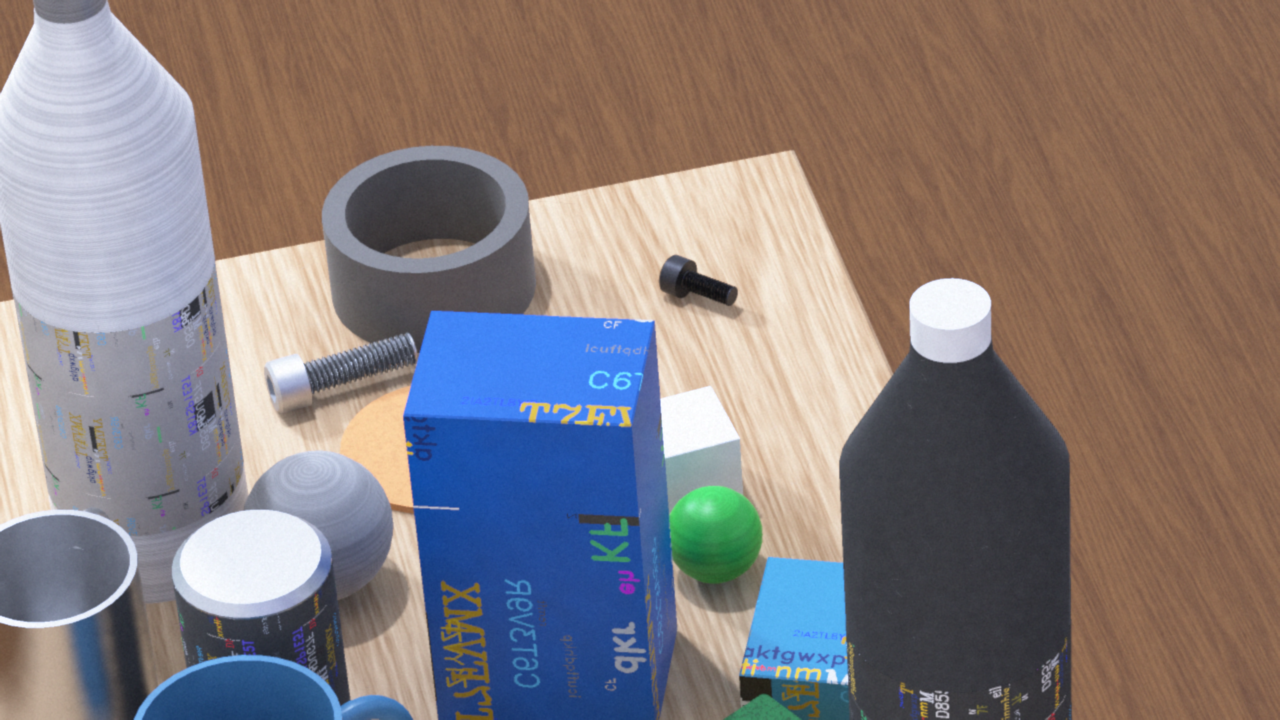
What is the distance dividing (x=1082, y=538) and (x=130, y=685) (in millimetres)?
1264

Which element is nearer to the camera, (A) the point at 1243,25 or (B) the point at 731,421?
(B) the point at 731,421

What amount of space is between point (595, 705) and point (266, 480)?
0.599ft

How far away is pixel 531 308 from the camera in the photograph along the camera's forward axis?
2.37 m

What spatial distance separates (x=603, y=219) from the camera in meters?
2.42

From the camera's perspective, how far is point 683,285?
2365 millimetres

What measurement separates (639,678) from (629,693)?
1.0 centimetres

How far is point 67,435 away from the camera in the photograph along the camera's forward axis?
217.4 cm

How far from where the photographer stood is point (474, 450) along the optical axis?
2051mm

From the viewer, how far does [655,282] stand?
2382 millimetres

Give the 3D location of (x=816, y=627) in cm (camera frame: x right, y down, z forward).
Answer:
(7.5, 11.4, 214.5)

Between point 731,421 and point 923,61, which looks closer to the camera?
point 731,421

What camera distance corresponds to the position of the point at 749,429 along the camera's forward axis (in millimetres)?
2295

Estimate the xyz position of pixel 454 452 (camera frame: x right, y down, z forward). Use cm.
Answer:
(-7.6, 3.8, 205.3)

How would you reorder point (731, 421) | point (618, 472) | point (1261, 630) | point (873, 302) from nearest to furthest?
point (618, 472) < point (731, 421) < point (1261, 630) < point (873, 302)

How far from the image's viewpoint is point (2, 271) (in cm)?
353.7

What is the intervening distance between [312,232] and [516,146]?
0.17 m

